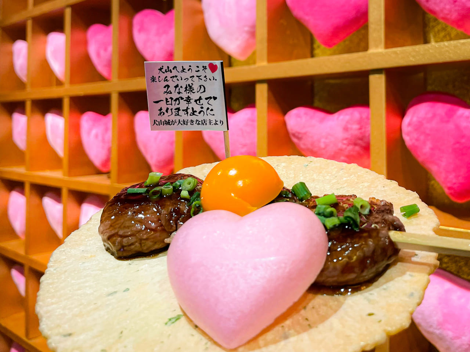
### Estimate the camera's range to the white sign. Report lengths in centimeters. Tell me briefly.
17.7 cm from the camera.

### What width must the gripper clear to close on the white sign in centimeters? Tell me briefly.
Just about 2.9 cm.

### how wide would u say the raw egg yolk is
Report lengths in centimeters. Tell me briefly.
About 2.5 cm, judging by the image.

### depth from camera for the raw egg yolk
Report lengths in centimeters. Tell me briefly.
Roughly 15.2 cm from the viewpoint.

